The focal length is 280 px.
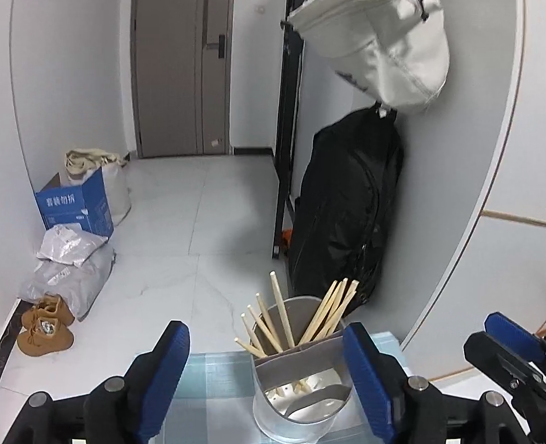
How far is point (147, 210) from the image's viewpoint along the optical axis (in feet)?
5.182

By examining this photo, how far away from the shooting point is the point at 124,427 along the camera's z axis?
0.052 metres

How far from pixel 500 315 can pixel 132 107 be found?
2584 millimetres

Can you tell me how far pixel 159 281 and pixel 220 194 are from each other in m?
0.839

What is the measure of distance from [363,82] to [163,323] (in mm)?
942

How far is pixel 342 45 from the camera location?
0.317 meters

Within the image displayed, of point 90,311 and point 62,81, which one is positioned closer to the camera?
point 90,311

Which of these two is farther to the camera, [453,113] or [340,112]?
[340,112]

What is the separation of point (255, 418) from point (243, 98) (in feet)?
7.685

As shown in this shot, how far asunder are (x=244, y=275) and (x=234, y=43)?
1.879 meters

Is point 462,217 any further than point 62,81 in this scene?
No

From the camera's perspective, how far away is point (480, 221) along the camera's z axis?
33.5 cm

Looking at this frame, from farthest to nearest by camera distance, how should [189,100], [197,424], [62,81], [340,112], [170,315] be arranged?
[189,100], [62,81], [170,315], [340,112], [197,424]

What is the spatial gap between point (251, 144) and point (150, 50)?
1.247 metres

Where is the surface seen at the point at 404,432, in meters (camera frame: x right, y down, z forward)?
(0.037, 0.056, 0.055)

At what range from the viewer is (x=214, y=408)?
32.2 centimetres

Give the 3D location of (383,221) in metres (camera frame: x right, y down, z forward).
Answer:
(0.202, -0.005, 0.494)

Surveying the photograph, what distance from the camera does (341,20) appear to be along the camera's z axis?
0.934ft

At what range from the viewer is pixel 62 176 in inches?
47.34

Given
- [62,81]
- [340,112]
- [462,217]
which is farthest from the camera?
[62,81]

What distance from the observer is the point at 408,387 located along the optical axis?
6.9cm

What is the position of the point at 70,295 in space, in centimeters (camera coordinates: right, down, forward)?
(-74.8, 24.5, 82.3)

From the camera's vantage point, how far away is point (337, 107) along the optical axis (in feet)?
2.791
